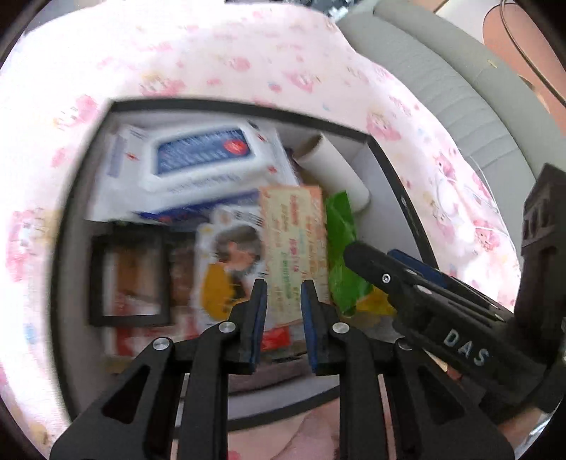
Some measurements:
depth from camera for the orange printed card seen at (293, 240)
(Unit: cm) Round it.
approximately 17 centimeters
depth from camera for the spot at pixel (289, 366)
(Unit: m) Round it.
approximately 0.14 meters
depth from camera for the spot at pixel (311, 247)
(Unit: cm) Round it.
approximately 17 centimeters
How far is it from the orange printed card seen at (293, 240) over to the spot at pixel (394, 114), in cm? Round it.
approximately 47 centimeters
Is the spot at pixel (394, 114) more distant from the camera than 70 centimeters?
no
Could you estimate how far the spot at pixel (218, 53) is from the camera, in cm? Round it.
approximately 36 centimeters
